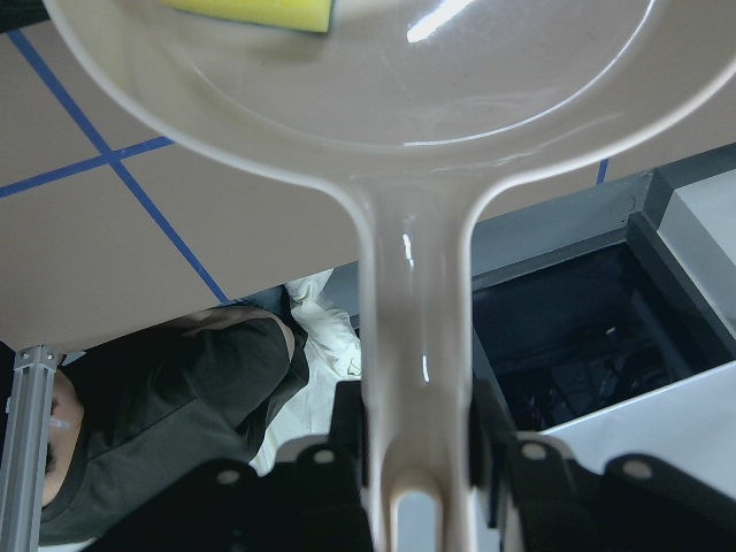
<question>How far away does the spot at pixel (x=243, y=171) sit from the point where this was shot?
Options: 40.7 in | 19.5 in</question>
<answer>19.5 in</answer>
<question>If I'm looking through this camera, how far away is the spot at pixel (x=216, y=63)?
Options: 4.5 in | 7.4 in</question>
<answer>7.4 in</answer>
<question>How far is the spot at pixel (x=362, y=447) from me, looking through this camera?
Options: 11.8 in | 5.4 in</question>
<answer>5.4 in</answer>
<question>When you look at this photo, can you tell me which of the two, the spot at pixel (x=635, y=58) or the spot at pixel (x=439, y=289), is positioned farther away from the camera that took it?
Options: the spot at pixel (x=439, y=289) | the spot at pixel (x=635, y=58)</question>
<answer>the spot at pixel (x=635, y=58)</answer>
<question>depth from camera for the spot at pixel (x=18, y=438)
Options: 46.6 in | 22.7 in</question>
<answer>22.7 in</answer>
